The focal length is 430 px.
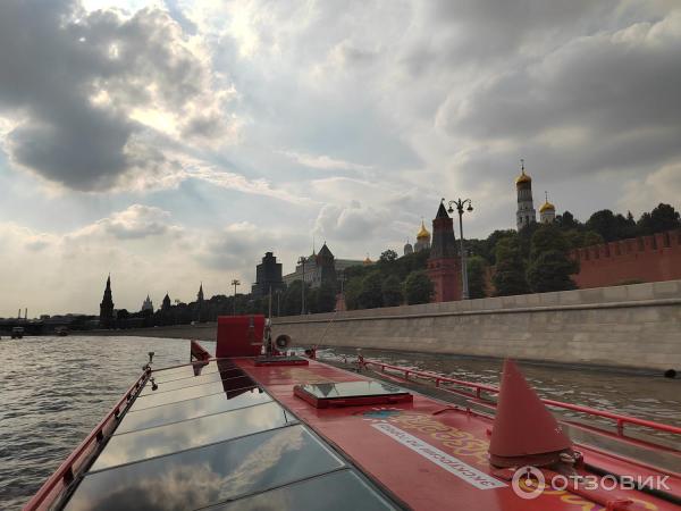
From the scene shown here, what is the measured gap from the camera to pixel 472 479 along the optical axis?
340cm

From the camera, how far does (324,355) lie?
33781 millimetres

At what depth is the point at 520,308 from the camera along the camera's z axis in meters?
24.5

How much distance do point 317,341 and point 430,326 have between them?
951 inches

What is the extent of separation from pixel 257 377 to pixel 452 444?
617 cm

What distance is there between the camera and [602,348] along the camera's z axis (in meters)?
19.2

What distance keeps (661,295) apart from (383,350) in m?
22.7

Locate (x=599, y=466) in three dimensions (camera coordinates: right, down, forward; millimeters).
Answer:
(2309, 1874, 3836)

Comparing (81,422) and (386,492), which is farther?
(81,422)

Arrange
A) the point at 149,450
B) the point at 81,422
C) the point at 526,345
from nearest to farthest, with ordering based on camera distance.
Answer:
1. the point at 149,450
2. the point at 81,422
3. the point at 526,345

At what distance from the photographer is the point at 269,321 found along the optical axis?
1364 centimetres

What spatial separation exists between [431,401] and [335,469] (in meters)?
3.57

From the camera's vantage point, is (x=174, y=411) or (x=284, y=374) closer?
(x=174, y=411)

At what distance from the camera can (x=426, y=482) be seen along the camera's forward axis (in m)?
3.39

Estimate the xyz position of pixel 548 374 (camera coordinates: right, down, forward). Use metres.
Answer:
(8.66, 4.93, 17.91)

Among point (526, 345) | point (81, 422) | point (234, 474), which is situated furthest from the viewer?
point (526, 345)

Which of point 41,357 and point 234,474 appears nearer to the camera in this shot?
point 234,474

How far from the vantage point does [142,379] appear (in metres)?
11.6

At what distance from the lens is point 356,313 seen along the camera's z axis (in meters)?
44.9

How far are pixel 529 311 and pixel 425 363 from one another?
21.3 feet

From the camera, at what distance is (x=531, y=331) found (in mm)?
23406

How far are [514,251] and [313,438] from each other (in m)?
49.4

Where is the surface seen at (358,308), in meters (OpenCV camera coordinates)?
(3.20, 9.59, 78.31)
